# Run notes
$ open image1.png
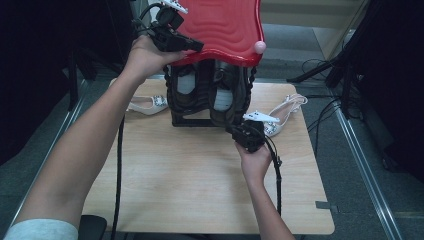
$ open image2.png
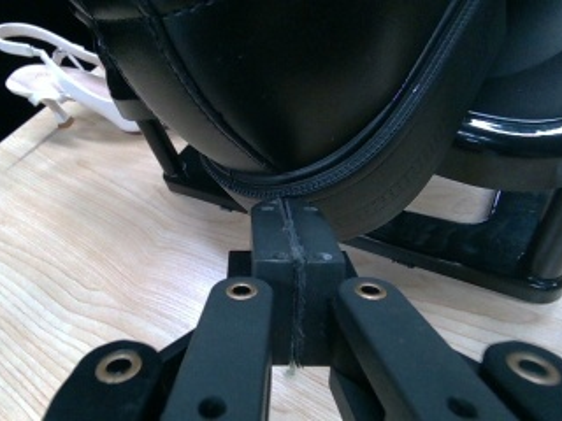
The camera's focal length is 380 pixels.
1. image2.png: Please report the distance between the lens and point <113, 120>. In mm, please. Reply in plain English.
Approximately 369 mm.
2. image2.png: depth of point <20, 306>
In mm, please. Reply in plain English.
Point <20, 306> sits about 266 mm away.
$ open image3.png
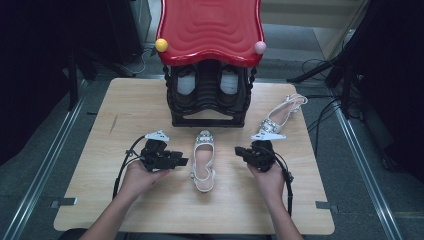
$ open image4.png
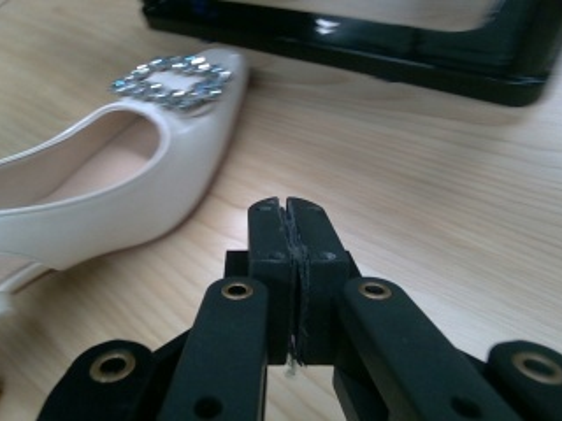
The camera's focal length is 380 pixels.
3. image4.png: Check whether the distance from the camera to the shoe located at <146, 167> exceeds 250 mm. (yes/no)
No
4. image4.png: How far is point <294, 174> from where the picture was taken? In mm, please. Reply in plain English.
188 mm, roughly.
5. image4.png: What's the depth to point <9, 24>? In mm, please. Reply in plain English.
That's 350 mm.
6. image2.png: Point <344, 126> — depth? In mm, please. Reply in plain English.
The camera is 95 mm from point <344, 126>.
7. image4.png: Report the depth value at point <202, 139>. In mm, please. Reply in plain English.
Looks like 174 mm.
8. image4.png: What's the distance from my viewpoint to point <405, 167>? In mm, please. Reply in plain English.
177 mm or so.
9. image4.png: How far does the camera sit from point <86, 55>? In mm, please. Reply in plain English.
289 mm from the camera.
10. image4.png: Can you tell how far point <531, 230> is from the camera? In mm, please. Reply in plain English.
That's 152 mm.
